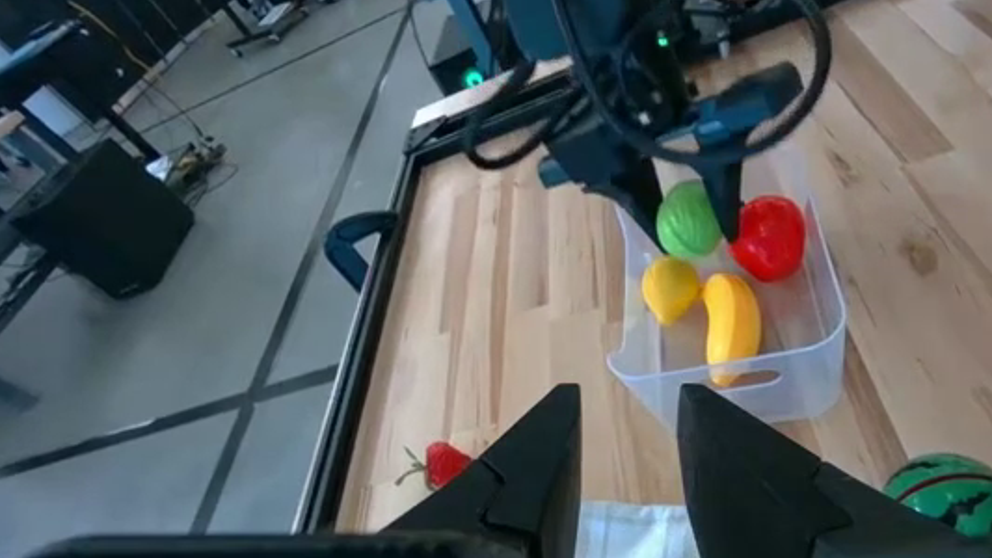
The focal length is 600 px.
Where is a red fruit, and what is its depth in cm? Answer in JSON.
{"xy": [771, 235], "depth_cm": 42.5}
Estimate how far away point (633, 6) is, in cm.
32.0
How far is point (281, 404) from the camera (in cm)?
218.9
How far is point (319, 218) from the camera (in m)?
3.089
